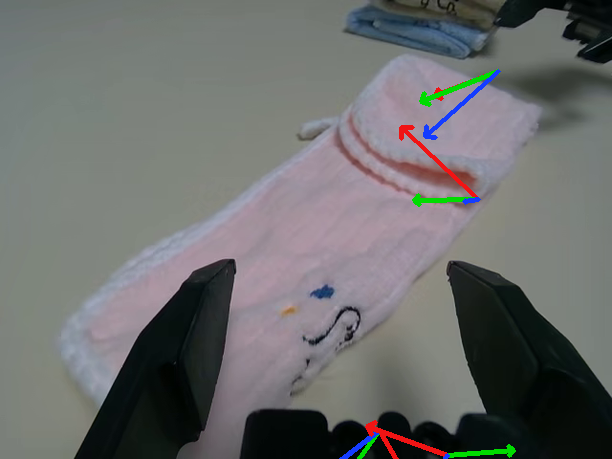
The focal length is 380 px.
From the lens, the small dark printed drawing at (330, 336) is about one hundred sixty-seven millimetres away.
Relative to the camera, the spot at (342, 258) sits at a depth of two hundred one millimetres.
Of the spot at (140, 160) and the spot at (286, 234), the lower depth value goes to the spot at (286, 234).
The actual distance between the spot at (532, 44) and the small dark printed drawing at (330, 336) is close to five hundred twenty-four millimetres.
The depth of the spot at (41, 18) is five hundred fourteen millimetres.
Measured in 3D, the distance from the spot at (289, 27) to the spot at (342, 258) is four hundred thirty-nine millimetres.
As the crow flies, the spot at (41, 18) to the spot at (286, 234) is five hundred forty-three millimetres.
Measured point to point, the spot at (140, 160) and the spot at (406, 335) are two hundred twenty-three millimetres apart.
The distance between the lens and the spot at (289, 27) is five hundred twenty millimetres.
